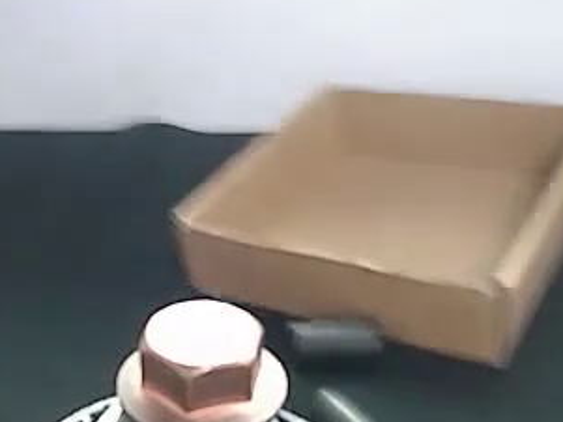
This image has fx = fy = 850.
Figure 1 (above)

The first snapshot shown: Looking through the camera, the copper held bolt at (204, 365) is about 11.5 cm away.
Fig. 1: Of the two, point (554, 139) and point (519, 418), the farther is point (554, 139).
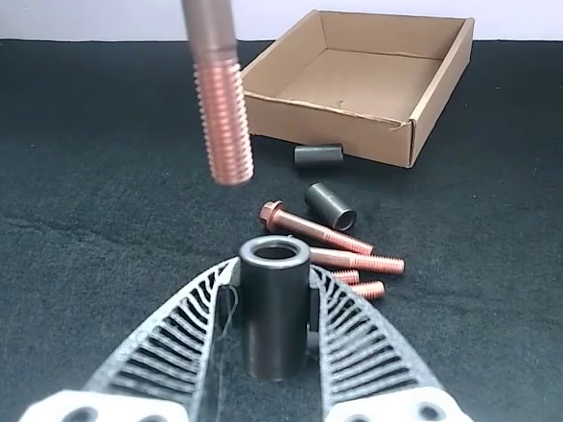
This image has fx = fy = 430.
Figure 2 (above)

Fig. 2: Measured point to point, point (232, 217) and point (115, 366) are 22.4 cm apart.
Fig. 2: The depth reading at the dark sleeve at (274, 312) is 12.1 cm.
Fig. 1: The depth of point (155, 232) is 48.7 cm.
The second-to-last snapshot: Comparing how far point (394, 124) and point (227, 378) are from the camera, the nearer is point (227, 378).
